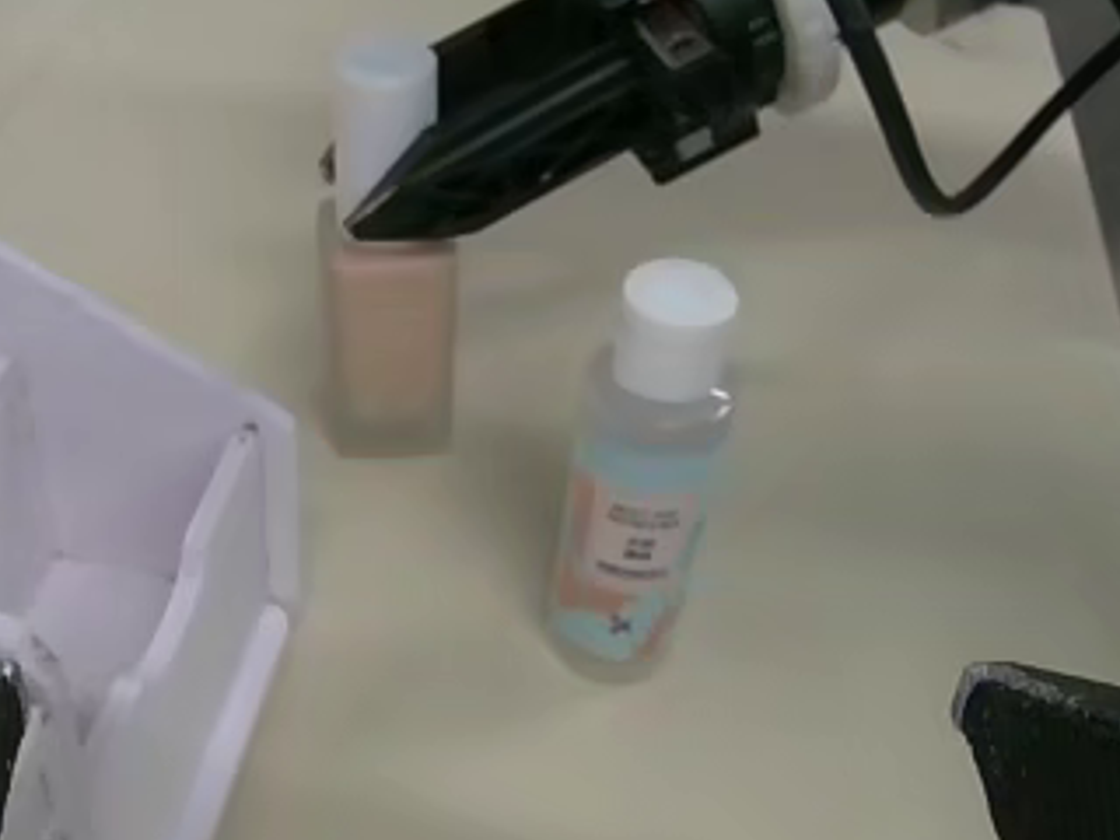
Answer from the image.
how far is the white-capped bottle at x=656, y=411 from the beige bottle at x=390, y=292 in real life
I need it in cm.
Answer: roughly 9.6cm
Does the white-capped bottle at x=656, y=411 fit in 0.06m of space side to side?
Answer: yes
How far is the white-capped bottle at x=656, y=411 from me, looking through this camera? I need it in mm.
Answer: roughly 279mm
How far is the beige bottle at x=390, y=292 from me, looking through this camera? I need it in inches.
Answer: roughly 13.8in
